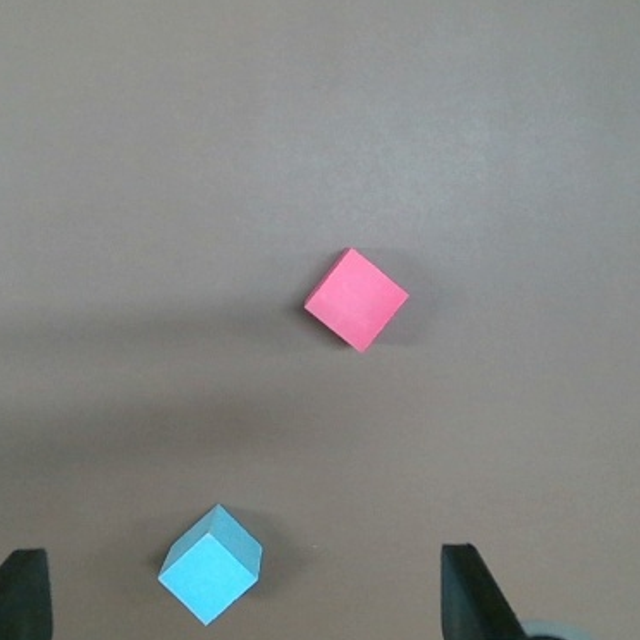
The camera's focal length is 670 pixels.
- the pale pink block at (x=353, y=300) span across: 0.06 m
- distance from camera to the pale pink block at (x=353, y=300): 0.52 m
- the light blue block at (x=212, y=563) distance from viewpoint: 0.55 m
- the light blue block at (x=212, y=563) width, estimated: 0.08 m
